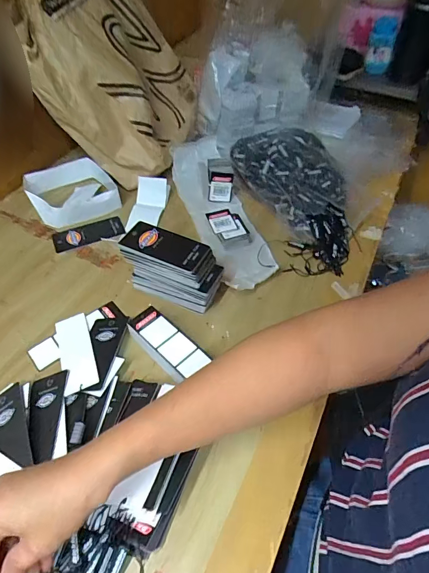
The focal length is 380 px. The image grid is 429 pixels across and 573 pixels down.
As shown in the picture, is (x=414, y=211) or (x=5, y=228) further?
(x=414, y=211)

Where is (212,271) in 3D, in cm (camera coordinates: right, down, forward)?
(-0.2, -1.9, 47.6)

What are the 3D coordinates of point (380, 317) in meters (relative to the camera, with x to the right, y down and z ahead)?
(0.120, 0.022, 0.275)

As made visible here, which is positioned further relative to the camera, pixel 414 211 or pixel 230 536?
pixel 414 211

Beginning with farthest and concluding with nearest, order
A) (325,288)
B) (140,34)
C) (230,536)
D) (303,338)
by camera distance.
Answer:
1. (140,34)
2. (325,288)
3. (230,536)
4. (303,338)

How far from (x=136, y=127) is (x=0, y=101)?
21.1 cm

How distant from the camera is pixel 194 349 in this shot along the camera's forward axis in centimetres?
42.9

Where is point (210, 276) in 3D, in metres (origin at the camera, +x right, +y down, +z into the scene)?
(-0.005, -0.012, 0.473)

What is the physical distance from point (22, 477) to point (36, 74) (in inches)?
20.31

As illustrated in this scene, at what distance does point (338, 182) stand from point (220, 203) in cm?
19.9

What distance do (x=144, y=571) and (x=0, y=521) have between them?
0.147 m

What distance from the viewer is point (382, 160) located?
71.0 centimetres

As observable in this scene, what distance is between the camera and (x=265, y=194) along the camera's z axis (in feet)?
2.085

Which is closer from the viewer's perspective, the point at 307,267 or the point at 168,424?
the point at 168,424

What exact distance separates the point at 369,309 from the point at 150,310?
0.266 m

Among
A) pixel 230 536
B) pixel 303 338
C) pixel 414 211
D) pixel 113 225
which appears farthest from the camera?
pixel 414 211

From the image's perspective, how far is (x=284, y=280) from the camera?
1.758 feet

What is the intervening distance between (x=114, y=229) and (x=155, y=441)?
1.334 ft

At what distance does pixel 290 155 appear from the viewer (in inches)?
25.28

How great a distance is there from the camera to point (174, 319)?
1.587ft

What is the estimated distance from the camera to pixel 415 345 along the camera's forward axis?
9.99 inches

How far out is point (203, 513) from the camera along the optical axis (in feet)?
1.149

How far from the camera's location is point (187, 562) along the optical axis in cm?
32.9
